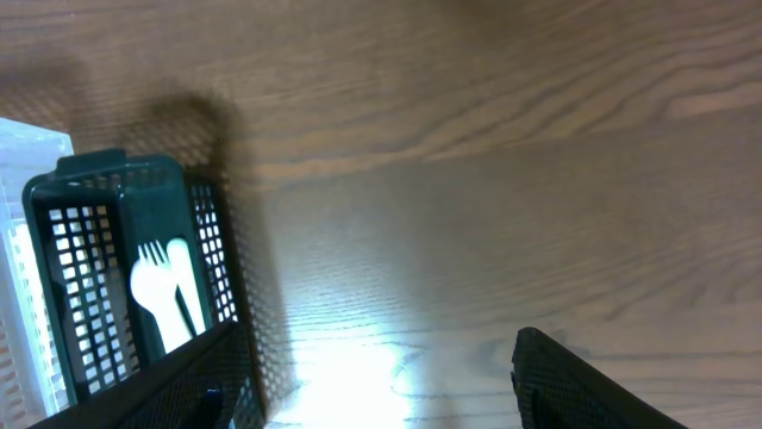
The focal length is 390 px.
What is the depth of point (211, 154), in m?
0.37
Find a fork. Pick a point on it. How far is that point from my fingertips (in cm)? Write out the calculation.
Where the fingertips would meet: at (376, 354), depth ≈ 9.5 cm
Fork: at (151, 278), depth ≈ 37.1 cm
Forward = object depth − fingertip depth = 37.1 − 9.5 = 27.6 cm
Right of the fingertips ≈ -21.8 cm
Down from the fingertips ≈ 2.8 cm
Straight-line distance = √(forward² + right² + down²) = √(27.6² + (-21.8)² + 2.8²) = 35.3 cm
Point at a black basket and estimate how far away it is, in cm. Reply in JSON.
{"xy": [114, 201], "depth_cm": 37.0}
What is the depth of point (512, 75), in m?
0.35
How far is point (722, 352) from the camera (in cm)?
36.1
